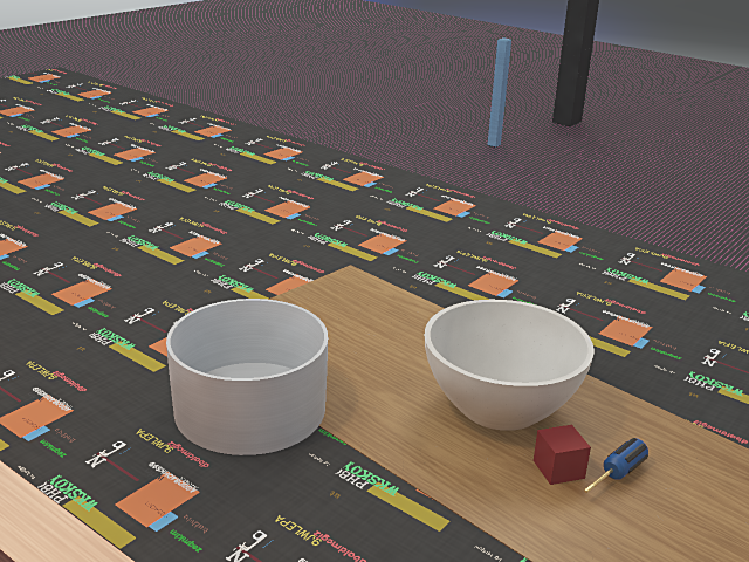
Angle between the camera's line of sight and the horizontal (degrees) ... 27°
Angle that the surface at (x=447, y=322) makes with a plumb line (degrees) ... 10°
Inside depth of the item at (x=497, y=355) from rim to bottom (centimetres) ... 6.7 cm
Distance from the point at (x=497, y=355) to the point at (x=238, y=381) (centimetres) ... 27.1 cm
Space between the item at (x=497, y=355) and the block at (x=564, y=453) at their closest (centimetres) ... 1.7 cm
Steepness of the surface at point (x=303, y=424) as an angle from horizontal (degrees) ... 88°
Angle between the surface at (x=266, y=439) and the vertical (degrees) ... 2°
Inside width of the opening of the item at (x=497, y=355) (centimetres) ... 13.8 cm
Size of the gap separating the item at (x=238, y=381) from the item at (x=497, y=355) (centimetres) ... 8.5 cm
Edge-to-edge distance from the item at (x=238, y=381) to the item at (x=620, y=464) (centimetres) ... 23.1 cm
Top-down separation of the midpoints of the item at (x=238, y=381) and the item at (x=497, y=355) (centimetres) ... 22.8 cm
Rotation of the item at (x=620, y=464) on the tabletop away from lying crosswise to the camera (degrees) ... 45°
